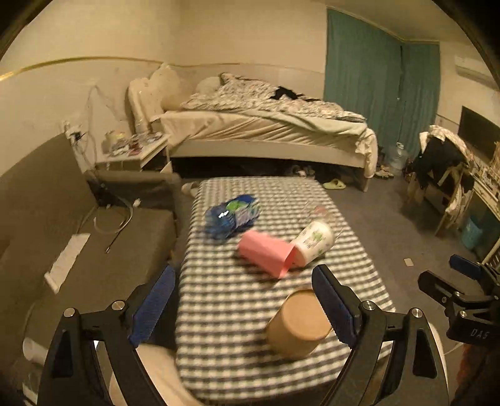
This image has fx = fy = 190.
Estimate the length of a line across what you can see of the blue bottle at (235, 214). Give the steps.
True span: about 13.4 cm
Edges: (204, 231), (257, 203)
Span in the image = sqrt((257 - 204)^2 + (231 - 203)^2) = 60 px
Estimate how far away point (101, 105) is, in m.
0.853
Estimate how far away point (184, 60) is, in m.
2.039
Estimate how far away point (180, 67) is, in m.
2.036
